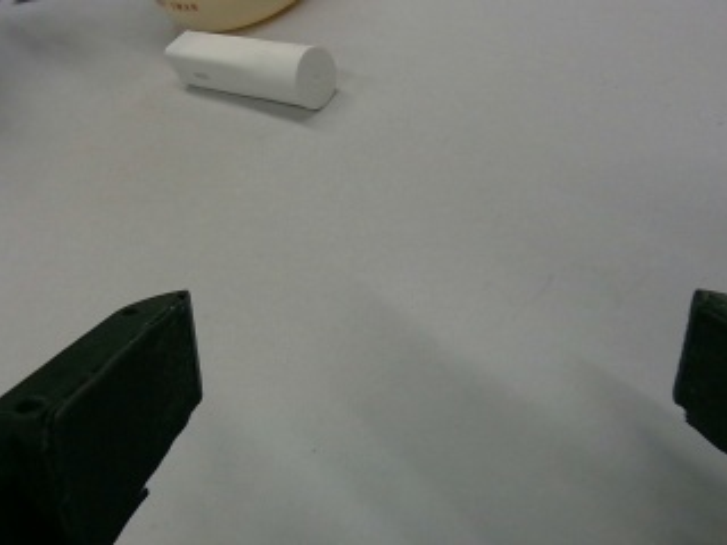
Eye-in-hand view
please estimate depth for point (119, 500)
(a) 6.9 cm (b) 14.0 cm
(a)
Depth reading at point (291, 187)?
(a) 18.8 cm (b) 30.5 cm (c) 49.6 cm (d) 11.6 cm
(a)
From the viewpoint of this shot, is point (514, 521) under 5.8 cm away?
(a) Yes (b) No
(b)
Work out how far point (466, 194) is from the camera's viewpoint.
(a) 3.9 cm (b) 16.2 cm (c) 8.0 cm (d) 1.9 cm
(b)
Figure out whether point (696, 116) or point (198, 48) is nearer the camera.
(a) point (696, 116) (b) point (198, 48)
(a)
